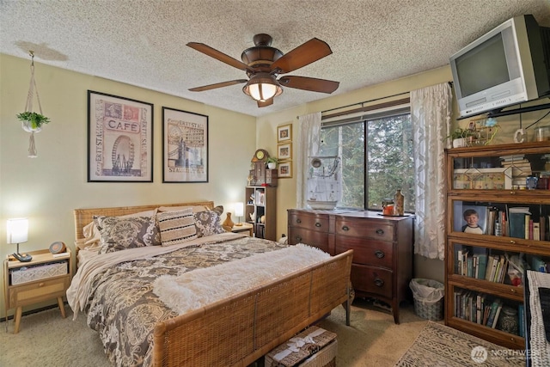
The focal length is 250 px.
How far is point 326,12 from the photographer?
191cm

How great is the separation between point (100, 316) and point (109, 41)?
2304 millimetres

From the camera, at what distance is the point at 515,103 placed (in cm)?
198

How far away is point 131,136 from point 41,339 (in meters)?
2.30

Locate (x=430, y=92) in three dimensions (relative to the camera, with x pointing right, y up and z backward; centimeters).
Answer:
(172, 101, -283)

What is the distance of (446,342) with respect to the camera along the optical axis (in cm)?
221

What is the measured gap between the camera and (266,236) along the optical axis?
4.28 meters

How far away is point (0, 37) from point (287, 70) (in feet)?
8.48

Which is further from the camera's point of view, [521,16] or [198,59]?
[198,59]

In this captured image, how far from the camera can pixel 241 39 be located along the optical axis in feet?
7.44

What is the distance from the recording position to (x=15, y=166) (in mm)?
2604

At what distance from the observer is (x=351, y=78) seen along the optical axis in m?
3.12

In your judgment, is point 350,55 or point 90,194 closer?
point 350,55

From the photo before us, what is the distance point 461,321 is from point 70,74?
483 cm

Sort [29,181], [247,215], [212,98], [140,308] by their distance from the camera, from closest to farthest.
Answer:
[140,308] < [29,181] < [212,98] < [247,215]

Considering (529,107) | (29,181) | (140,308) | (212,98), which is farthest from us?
(212,98)

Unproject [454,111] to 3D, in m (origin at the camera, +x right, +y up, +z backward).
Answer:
(1.94, 0.78, -2.75)

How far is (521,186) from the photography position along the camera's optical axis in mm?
2127

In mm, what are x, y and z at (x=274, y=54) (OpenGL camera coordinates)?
(-3, 1038, -2049)

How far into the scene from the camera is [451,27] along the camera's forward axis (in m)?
2.10

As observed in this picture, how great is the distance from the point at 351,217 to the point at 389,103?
155cm

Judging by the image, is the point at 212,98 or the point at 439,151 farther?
the point at 212,98

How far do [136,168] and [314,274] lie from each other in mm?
2743
